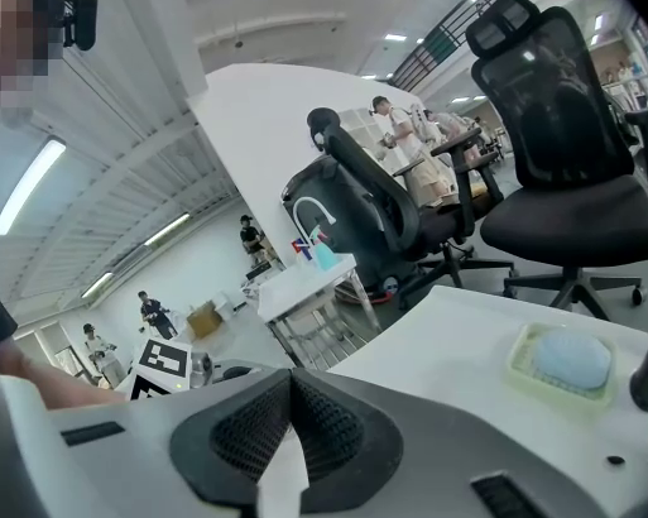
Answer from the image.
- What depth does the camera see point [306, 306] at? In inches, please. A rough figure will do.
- 32 in
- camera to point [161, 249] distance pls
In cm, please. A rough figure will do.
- 330 cm
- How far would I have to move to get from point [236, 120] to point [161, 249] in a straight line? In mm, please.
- 3501 mm
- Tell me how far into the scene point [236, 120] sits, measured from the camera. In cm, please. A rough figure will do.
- 148 cm
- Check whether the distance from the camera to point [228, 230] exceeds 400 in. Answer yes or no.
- No
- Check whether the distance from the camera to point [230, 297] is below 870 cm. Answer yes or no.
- Yes
